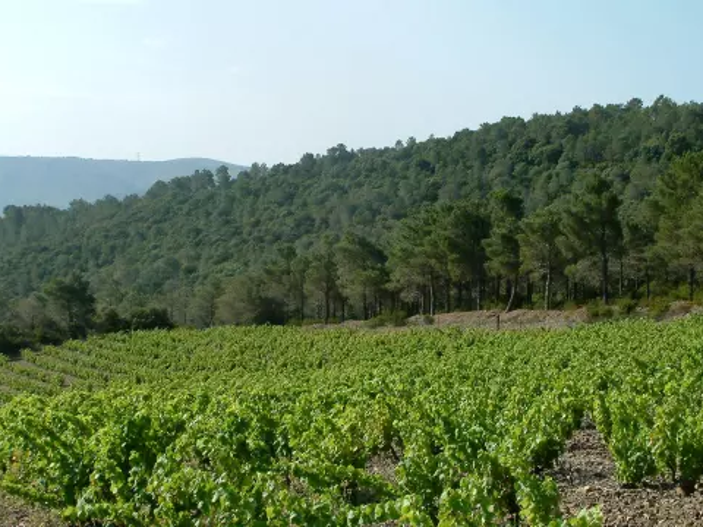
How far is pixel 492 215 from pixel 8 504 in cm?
5143

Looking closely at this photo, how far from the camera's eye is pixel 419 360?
3075cm

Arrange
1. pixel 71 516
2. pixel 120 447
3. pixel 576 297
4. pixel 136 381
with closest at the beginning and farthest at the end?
pixel 71 516
pixel 120 447
pixel 136 381
pixel 576 297

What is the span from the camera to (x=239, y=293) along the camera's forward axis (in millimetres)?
74318

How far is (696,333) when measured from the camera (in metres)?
25.6

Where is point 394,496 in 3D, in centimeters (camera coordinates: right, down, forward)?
(52, 282, 922)

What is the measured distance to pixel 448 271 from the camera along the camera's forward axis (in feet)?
191

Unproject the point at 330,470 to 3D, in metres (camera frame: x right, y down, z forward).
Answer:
(-0.24, 2.39, 8.85)

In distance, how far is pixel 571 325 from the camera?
4237 centimetres

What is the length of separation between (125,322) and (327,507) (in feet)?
220

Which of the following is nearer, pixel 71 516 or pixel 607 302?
pixel 71 516

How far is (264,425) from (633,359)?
1027 centimetres

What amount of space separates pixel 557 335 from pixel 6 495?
86.1 ft

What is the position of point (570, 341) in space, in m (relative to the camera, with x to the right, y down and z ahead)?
(8.49, 3.04, 29.47)

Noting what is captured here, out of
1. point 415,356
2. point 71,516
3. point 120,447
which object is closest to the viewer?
point 71,516

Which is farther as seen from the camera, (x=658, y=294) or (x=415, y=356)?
(x=658, y=294)

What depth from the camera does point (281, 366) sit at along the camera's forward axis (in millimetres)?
40551

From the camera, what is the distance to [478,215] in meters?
58.8

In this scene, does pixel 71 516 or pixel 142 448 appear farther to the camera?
pixel 142 448

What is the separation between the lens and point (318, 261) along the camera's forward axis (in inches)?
2780

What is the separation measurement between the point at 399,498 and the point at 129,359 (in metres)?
46.1

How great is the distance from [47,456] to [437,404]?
6.11 metres

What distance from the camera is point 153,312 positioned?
71143 mm
